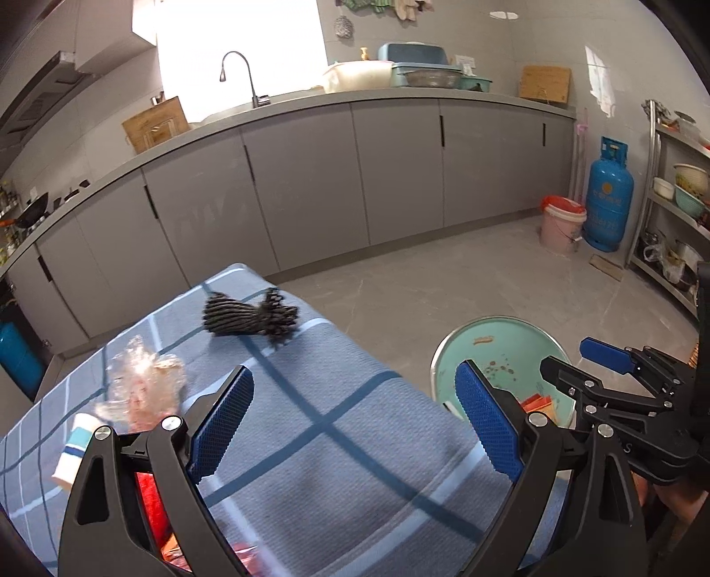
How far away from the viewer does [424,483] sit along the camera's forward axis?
0.480ft

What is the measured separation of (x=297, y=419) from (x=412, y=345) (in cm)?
71.2

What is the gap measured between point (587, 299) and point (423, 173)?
36.80 inches

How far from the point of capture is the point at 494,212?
1348mm

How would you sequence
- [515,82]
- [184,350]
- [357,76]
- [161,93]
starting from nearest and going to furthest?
1. [184,350]
2. [357,76]
3. [161,93]
4. [515,82]

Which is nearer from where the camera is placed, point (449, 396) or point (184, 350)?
point (184, 350)

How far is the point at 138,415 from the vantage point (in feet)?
0.538

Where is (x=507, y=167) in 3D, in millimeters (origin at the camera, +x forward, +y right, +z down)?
(1204, 848, -675)

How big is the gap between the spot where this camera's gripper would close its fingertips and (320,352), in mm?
134

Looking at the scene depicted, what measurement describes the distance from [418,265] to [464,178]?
0.498 m

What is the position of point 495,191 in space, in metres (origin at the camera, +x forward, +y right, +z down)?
(1.271, 0.783, -0.544)

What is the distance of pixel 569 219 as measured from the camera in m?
0.969

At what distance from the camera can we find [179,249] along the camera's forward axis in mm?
968

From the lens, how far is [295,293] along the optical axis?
46.17 inches

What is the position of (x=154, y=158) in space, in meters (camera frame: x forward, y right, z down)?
(0.736, -0.734, -0.495)

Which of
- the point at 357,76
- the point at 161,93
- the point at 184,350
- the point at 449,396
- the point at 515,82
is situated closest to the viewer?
the point at 184,350

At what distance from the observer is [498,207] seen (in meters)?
1.335

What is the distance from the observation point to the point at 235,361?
260 mm

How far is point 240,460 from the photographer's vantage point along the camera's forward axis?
0.176 meters

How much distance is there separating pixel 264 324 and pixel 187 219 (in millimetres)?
922

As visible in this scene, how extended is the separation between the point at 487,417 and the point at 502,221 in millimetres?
1636

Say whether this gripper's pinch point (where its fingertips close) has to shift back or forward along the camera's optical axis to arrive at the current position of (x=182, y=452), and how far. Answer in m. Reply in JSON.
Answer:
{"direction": "back", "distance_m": 0.073}

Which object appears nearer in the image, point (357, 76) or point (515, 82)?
point (357, 76)

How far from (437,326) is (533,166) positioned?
3.953 feet

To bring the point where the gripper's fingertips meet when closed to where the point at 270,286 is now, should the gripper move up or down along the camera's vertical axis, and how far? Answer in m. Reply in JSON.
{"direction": "up", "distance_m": 0.042}

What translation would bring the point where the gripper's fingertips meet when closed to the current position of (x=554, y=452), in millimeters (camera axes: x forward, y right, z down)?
(-81, 55, 9)

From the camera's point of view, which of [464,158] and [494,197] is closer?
[464,158]
